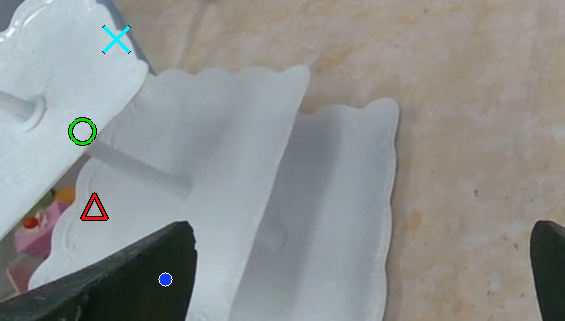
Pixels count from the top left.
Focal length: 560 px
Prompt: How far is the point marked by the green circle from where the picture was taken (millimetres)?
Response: 302

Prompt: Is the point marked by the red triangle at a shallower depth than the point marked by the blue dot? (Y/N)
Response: N

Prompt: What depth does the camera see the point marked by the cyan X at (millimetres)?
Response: 310

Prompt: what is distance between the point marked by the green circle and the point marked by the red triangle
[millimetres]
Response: 174

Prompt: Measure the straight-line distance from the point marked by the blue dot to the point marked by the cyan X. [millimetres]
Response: 209

